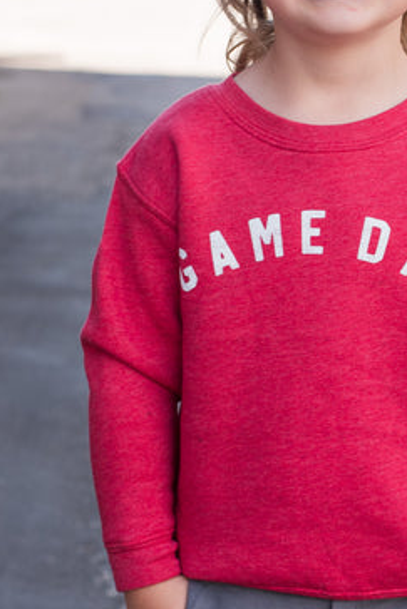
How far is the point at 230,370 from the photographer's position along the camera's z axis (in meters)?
1.74

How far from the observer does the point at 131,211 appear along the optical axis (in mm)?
1794

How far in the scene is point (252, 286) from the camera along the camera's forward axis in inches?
67.9

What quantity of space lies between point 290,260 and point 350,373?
0.45 feet

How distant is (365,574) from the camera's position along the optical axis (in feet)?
5.71

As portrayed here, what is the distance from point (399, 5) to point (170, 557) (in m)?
0.66

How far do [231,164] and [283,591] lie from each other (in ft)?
1.53

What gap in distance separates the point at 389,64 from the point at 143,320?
402 mm

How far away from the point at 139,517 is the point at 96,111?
9.71 meters

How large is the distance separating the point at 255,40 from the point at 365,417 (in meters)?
0.51

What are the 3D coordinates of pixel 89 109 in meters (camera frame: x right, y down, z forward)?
(-0.82, -1.41, 11.47)

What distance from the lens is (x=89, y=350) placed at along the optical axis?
184 centimetres

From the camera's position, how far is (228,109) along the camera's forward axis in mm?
1773

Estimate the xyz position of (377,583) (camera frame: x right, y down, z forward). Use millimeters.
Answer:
(189, 302, 1746)

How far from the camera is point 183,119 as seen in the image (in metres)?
1.78

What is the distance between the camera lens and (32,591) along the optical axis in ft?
11.3

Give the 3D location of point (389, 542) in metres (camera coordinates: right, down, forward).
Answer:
(0.20, 0.26, 1.74)

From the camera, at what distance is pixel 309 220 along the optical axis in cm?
170
